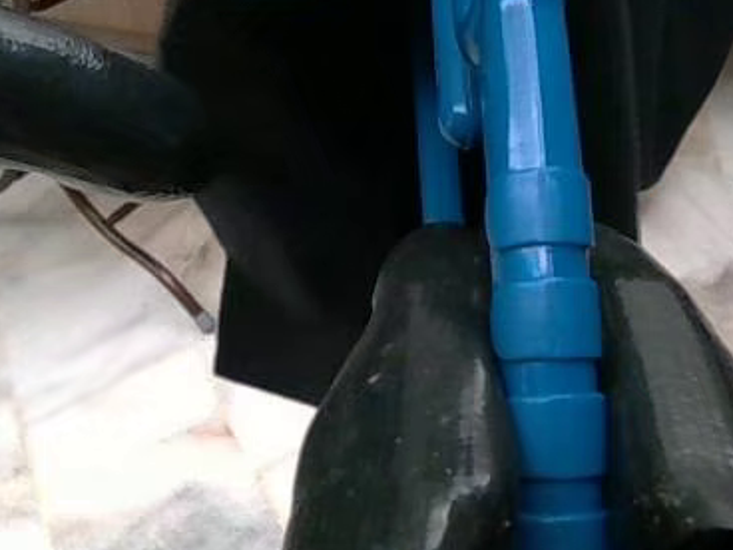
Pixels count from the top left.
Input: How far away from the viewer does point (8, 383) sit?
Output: approximately 1151 millimeters
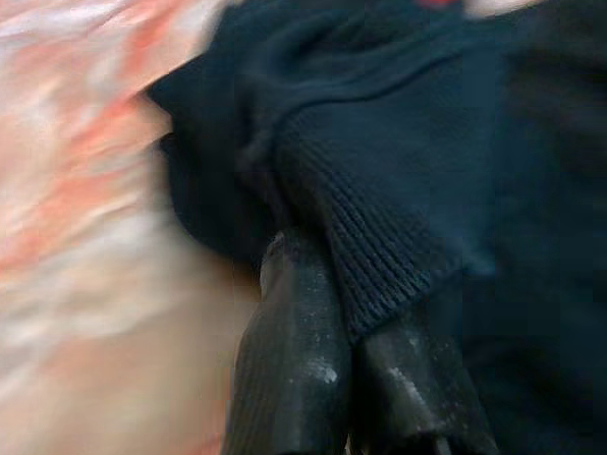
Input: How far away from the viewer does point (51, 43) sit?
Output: approximately 336 millimeters
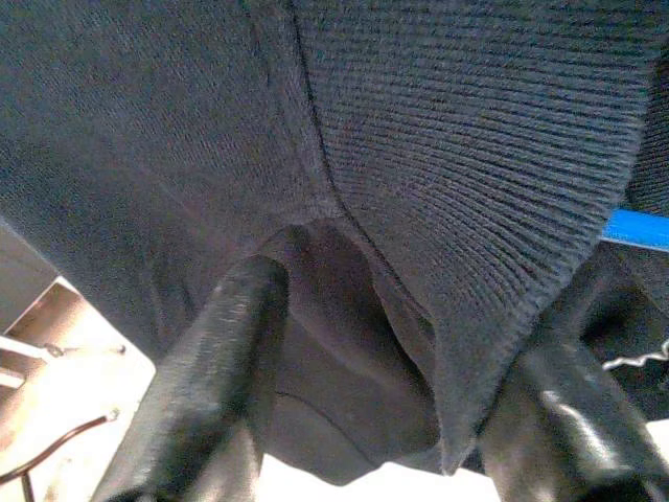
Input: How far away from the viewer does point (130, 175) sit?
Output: approximately 120 millimeters
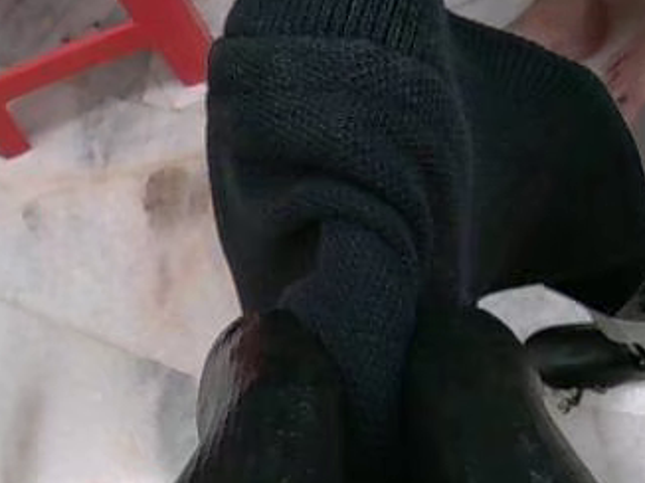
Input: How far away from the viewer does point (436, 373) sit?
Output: approximately 74 millimeters
